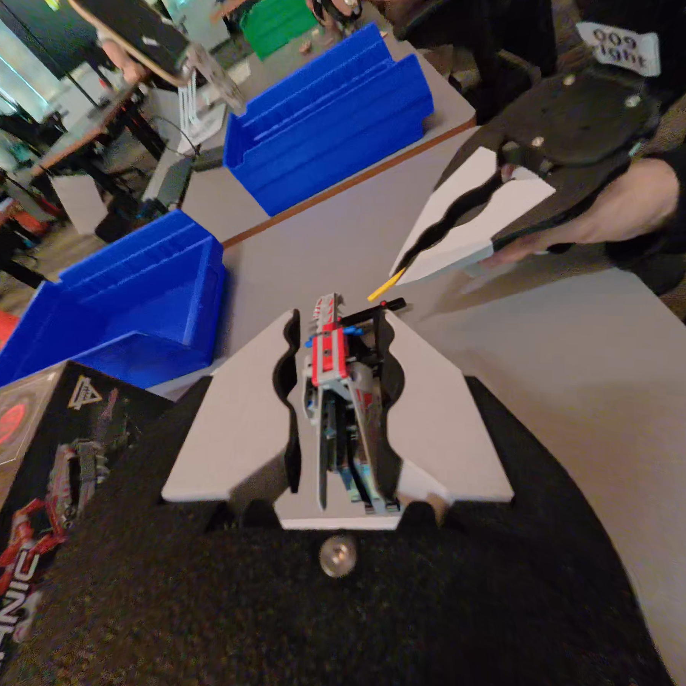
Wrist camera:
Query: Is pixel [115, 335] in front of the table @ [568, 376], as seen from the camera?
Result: No
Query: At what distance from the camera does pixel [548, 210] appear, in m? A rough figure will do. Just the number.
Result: 0.17
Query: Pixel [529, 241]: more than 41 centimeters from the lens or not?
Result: No
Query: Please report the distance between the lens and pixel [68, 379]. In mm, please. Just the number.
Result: 237
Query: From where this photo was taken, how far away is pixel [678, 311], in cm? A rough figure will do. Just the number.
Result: 88
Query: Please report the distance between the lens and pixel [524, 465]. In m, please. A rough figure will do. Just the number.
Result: 0.07
